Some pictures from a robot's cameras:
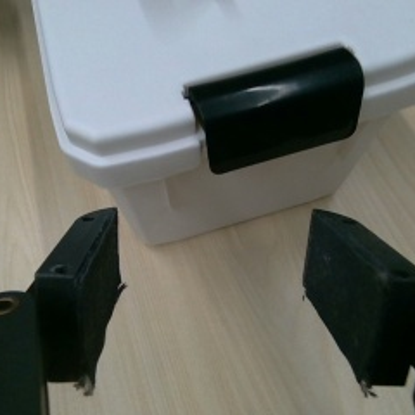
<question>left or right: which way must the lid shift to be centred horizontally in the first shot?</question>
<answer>right</answer>
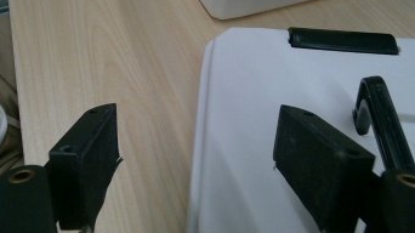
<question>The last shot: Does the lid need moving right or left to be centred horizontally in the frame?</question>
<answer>left</answer>
